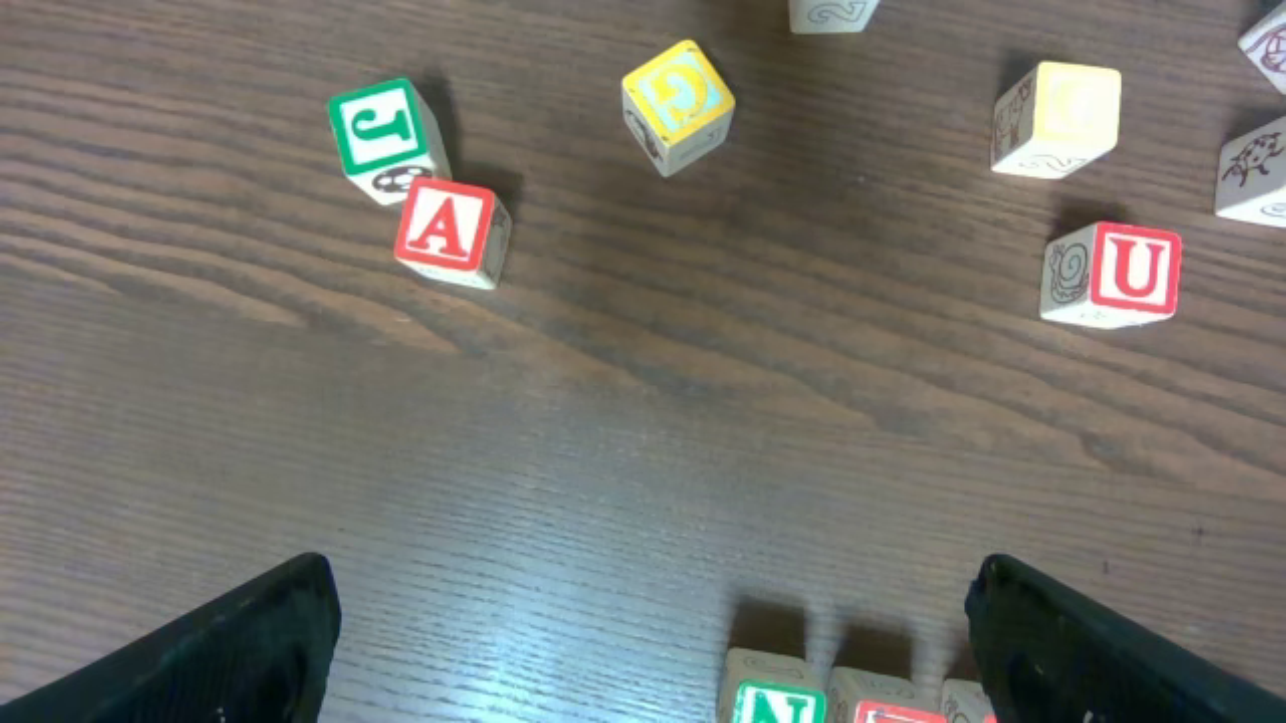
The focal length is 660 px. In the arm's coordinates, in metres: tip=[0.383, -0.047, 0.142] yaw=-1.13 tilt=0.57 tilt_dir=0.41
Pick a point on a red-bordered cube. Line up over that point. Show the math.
Red-bordered cube: at (453, 233)
Going straight down, the gripper lands at: (635, 496)
Gap right in the image ≈ -0.064 m
Gap up in the image ≈ 0.091 m
Image right, in the arm's axes = (cos(yaw), sin(yaw)) = (cos(-1.13), sin(-1.13)) = (0.427, -0.904)
Image up, in the arm's axes = (-sin(yaw), cos(yaw)) = (0.904, 0.427)
Move = gap right · image right + gap up · image up = -0.064 · (0.427, -0.904) + 0.091 · (0.904, 0.427) = (0.055, 0.097) m
Goal = tip + move = (0.383, -0.047) + (0.055, 0.097) = (0.438, 0.050) m
Length of the move = √(0.055² + 0.097²) = 0.112 m
Lined up before moving (within 0.02 m)? 0.112 ≥ 0.02, so no
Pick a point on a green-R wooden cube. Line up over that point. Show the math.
Green-R wooden cube: at (382, 117)
Going straight down, the gripper lands at: (635, 496)
Gap right in the image ≈ -0.090 m
Gap up in the image ≈ 0.132 m
Image right, in the arm's axes = (cos(yaw), sin(yaw)) = (cos(-1.13), sin(-1.13)) = (0.427, -0.904)
Image up, in the arm's axes = (-sin(yaw), cos(yaw)) = (0.904, 0.427)
Move = gap right · image right + gap up · image up = -0.090 · (0.427, -0.904) + 0.132 · (0.904, 0.427) = (0.081, 0.138) m
Goal = tip + move = (0.383, -0.047) + (0.081, 0.138) = (0.464, 0.091) m
Length of the move = √(0.081² + 0.138²) = 0.160 m
Lined up before moving (within 0.02 m)? 0.160 ≥ 0.02, so no
